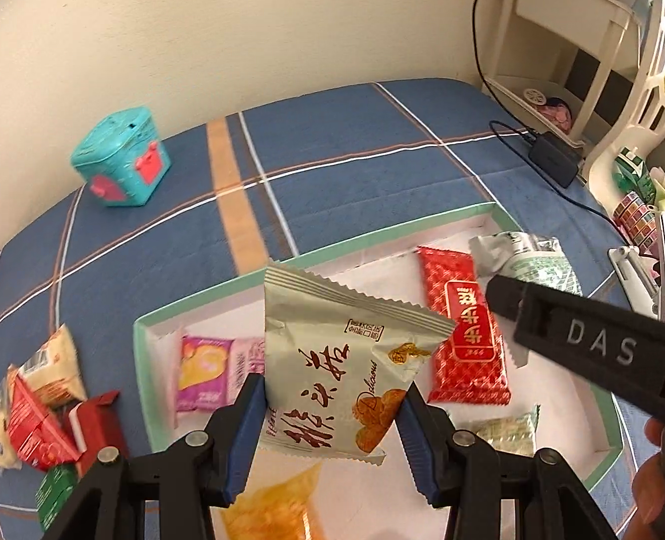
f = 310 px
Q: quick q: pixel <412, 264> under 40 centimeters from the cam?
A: Yes.
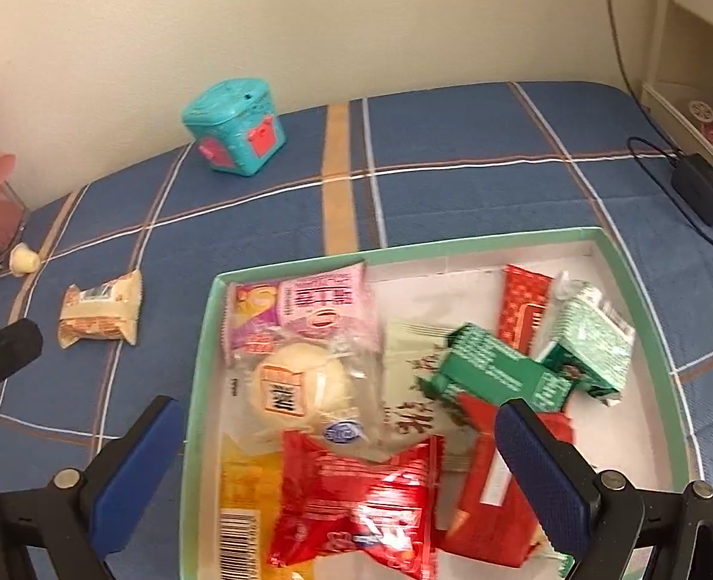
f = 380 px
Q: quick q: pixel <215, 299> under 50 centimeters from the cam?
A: Yes.
